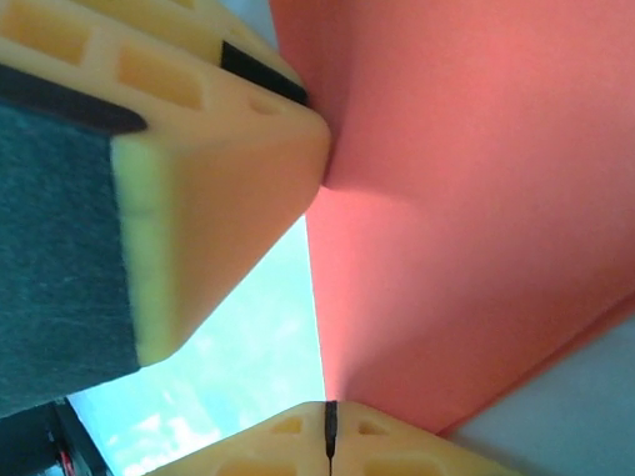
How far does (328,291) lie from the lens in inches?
3.67

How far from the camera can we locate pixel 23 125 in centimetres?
4.1

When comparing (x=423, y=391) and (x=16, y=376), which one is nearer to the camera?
(x=16, y=376)

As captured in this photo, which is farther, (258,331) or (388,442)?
(258,331)

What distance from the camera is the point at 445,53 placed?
0.203 feet

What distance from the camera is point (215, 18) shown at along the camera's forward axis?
8.0 centimetres

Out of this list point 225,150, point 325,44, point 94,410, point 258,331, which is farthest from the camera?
point 94,410

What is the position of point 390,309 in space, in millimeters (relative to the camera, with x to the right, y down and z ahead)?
(12, 12, 81)

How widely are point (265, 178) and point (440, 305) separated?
3.2cm

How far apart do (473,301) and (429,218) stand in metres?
0.013

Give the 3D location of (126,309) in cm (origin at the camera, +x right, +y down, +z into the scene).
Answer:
(-2.2, 0.8, 5.8)

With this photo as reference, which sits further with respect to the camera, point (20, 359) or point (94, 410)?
point (94, 410)

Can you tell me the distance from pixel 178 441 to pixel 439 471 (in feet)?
0.504

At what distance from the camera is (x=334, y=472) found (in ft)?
0.215

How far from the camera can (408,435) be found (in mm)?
75

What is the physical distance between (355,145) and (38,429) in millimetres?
420

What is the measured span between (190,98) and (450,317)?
1.86 inches

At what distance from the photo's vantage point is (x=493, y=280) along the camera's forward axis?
0.065m

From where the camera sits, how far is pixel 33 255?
49mm

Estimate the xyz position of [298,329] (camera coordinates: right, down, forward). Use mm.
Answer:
(-4, 20, 106)

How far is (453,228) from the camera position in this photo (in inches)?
2.67

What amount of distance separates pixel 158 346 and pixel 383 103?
1.81 inches

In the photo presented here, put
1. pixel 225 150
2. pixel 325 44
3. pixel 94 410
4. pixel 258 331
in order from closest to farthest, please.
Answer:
pixel 225 150 → pixel 325 44 → pixel 258 331 → pixel 94 410
